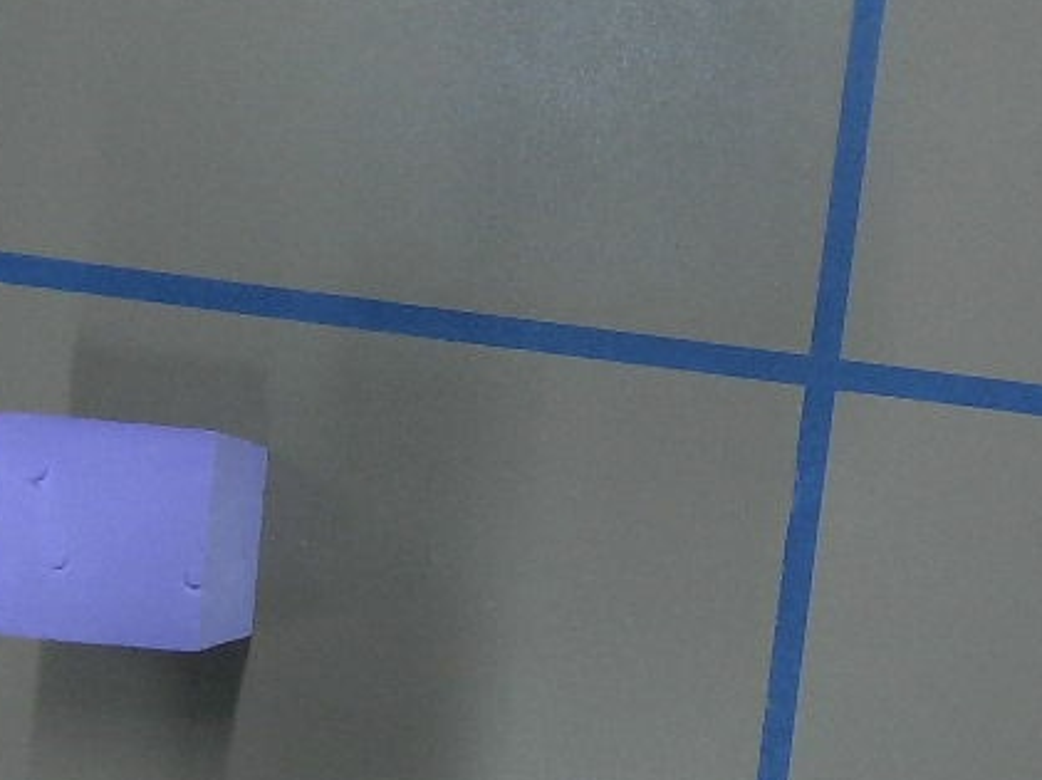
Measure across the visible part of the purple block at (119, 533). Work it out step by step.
True span ≈ 5.9 cm
Edges: (109, 643), (131, 423)
Span in the image = √((131 - 109)² + (643 - 423)²) = 221 px
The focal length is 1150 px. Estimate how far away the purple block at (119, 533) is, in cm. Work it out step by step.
Depth = focal length × true span / span in the image = 1150 × 5.9 / 221 = 30.7 cm
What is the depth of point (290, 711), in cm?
36.8
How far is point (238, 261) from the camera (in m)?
0.371
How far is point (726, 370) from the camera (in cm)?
37.4
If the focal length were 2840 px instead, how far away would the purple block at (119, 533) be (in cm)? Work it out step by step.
Depth = focal length × true span / span in the image = 2840 × 5.9 / 221 = 75.8 cm
